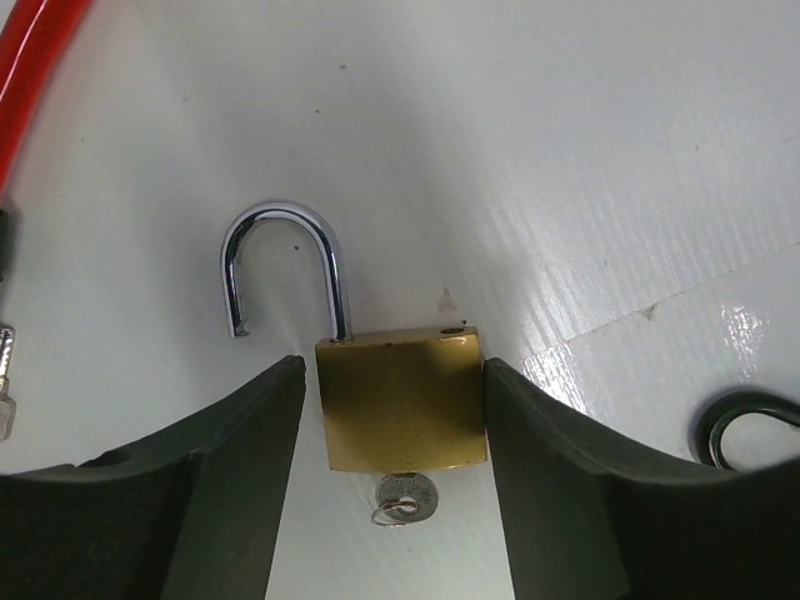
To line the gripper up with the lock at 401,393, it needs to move 0.4cm to the right.
